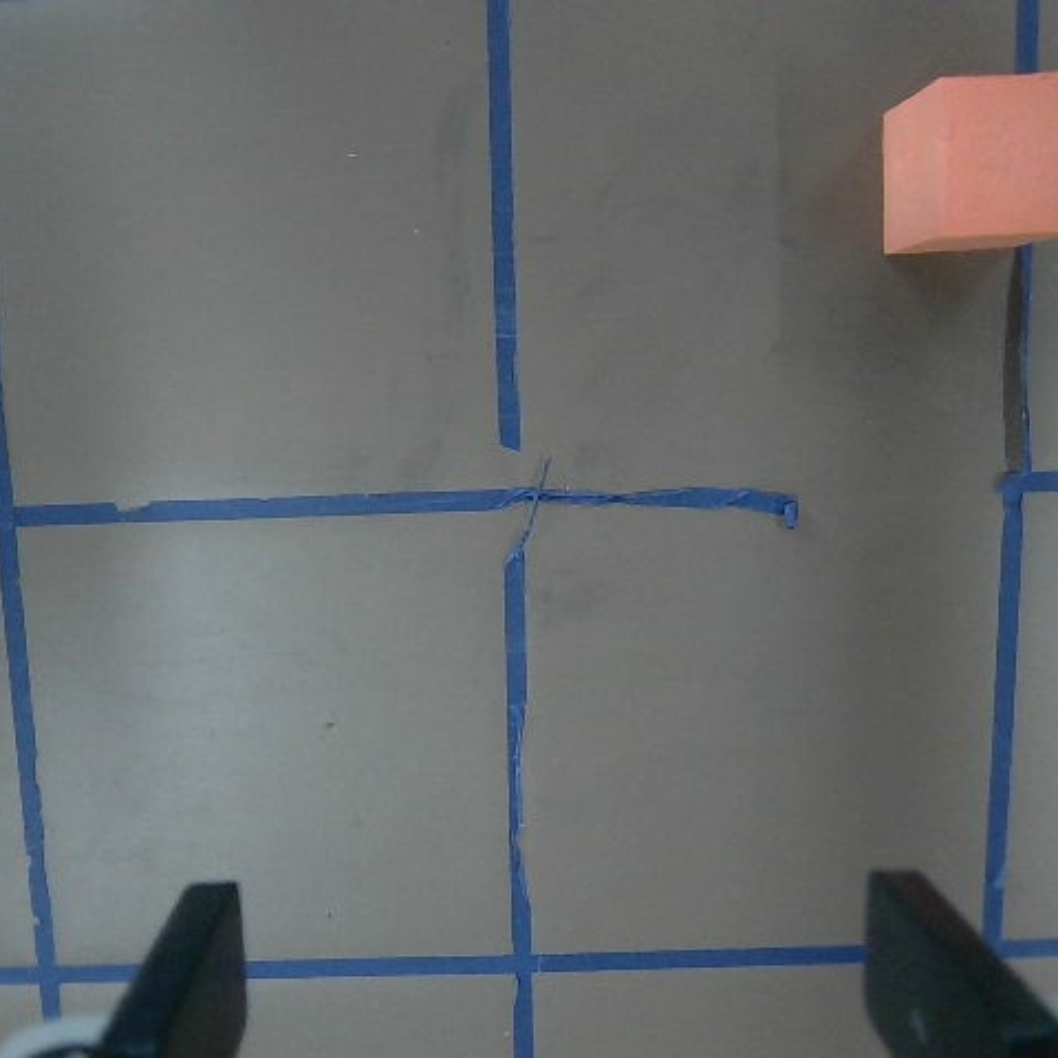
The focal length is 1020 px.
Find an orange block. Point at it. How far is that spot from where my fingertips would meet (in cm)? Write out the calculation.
Where the fingertips would meet: pixel (548, 901), depth ≈ 16.0 cm
Orange block: pixel (984, 153), depth ≈ 40.2 cm
Ahead = object depth − fingertip depth = 40.2 − 16.0 = 24.2 cm
Right of the fingertips ≈ 19.0 cm
Down from the fingertips ≈ -20.8 cm
Straight-line distance = √(ahead² + right² + down²) = √(24.2² + 19.0² + (-20.8)²) = 37.1 cm
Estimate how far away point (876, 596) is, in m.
0.487
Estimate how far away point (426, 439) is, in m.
0.479
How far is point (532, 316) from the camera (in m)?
0.470
